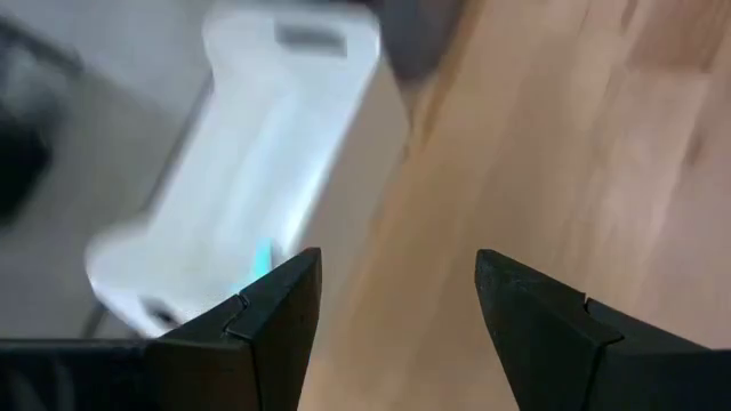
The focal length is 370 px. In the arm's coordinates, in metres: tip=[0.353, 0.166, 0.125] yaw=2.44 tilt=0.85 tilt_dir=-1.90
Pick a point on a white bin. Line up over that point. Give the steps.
White bin: at (246, 195)
Going straight down, the gripper lands at: (466, 320)
Gap right in the image ≈ -0.155 m
Gap up in the image ≈ 0.100 m
Image right, in the arm's axes = (cos(yaw), sin(yaw)) = (cos(2.44), sin(2.44)) = (-0.764, 0.645)
Image up, in the arm's axes = (-sin(yaw), cos(yaw)) = (-0.645, -0.764)
Move = gap right · image right + gap up · image up = -0.155 · (-0.764, 0.645) + 0.100 · (-0.645, -0.764) = (0.054, -0.176) m
New position = tip + move = (0.353, 0.166) + (0.054, -0.176) = (0.407, -0.010) m
Distance to move = √(0.054² + (-0.176)²) = 0.184 m
Lined up to begin with (within 0.02 m)? 0.184 ≥ 0.02, so no
